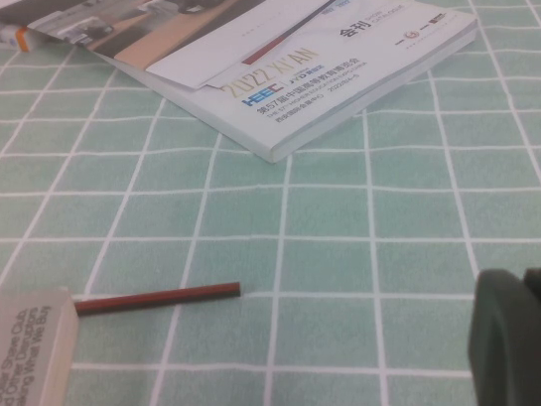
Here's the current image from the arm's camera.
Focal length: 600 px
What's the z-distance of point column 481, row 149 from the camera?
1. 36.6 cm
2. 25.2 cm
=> 1
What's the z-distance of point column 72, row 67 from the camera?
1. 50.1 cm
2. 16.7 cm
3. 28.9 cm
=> 1
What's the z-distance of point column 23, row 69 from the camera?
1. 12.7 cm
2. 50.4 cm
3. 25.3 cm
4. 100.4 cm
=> 2
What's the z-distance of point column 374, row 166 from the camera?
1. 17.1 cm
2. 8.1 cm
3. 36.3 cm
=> 3
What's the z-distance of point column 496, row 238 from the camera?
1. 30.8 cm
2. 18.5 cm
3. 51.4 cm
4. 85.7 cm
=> 1
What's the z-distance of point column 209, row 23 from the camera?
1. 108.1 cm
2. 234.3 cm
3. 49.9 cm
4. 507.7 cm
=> 3
